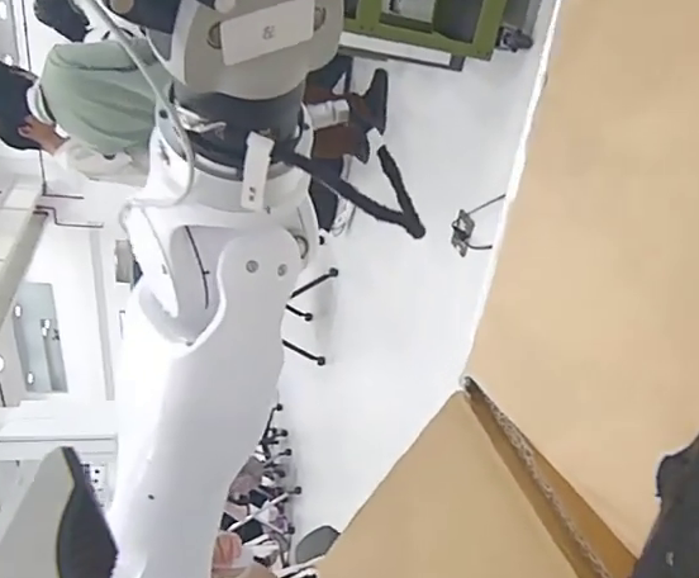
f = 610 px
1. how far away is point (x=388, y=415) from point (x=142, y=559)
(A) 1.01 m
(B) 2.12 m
B
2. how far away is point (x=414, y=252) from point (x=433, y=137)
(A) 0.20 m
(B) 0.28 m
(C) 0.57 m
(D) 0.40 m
D
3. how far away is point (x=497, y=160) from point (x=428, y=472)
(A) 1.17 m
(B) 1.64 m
B
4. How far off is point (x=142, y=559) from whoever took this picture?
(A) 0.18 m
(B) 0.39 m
B
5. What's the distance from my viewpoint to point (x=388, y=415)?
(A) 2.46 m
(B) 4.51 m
A
